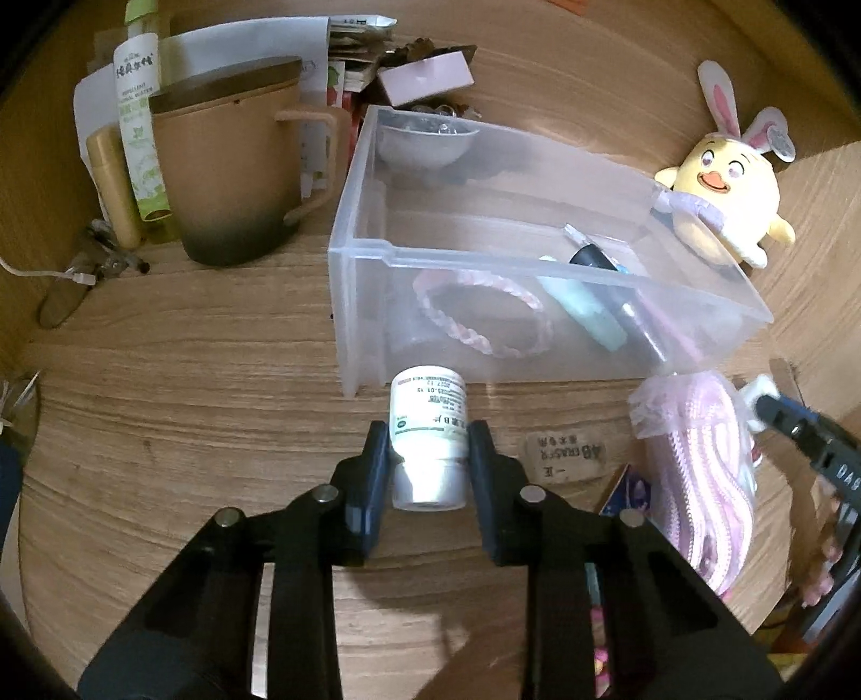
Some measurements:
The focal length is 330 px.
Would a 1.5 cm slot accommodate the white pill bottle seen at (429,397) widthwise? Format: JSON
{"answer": false}
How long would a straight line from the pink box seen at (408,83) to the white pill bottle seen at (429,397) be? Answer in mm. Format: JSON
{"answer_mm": 246}
